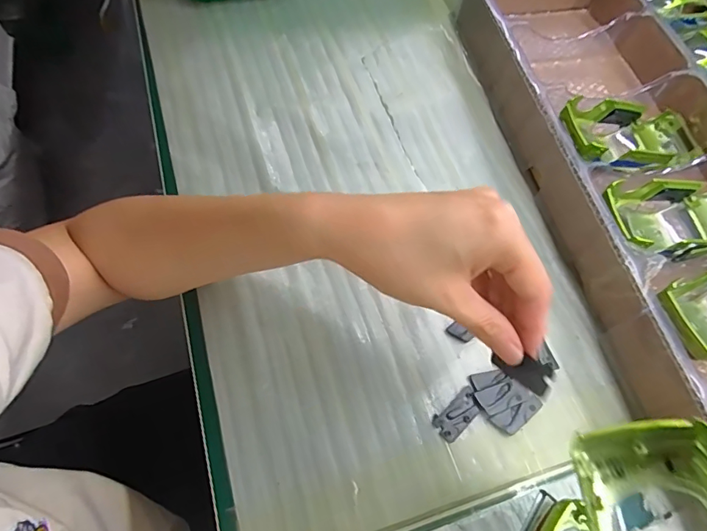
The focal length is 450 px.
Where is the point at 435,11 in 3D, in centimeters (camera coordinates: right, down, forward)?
(8.8, -27.2, 48.5)

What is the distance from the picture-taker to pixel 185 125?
1.293ft

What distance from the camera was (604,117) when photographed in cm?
37.7

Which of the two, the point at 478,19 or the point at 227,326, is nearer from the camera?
the point at 227,326

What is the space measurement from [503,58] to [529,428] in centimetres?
30.7

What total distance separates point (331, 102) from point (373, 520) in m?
0.335

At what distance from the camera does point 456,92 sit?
0.433 meters

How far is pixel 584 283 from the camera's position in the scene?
1.091 ft

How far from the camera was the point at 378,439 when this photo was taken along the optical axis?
0.918 ft

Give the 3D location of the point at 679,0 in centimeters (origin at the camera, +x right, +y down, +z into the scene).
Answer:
(32.8, -26.6, 45.5)

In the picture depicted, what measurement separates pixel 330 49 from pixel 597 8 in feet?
0.977

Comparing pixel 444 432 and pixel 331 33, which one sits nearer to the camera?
pixel 444 432

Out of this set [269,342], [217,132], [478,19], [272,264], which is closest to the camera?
[272,264]

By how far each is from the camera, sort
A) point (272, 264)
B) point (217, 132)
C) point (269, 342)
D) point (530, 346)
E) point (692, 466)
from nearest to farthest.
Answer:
point (692, 466) → point (530, 346) → point (272, 264) → point (269, 342) → point (217, 132)

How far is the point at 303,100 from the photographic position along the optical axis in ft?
1.365

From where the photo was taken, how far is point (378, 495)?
0.878ft

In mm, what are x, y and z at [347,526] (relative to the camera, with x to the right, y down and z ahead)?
(-3, 150, 259)

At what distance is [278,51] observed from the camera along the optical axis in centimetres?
43.8

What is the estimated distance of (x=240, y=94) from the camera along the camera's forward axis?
42.2cm

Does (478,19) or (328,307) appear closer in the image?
(328,307)

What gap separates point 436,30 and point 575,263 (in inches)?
11.38

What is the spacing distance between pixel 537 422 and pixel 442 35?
15.14 inches

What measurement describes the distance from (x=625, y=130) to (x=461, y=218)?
0.971ft
